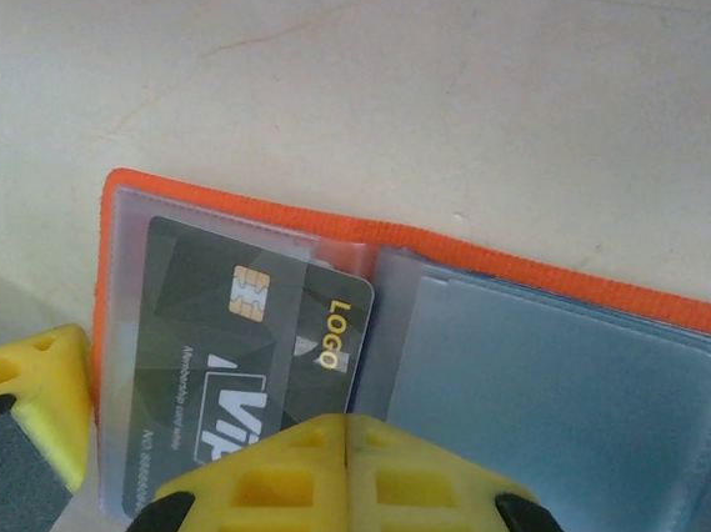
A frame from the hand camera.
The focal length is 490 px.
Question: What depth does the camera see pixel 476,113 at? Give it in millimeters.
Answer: 94

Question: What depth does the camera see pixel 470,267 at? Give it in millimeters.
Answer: 95

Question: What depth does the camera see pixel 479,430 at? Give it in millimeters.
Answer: 94

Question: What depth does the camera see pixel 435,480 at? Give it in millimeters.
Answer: 72

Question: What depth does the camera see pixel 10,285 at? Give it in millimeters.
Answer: 164

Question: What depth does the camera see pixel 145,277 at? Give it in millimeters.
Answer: 114

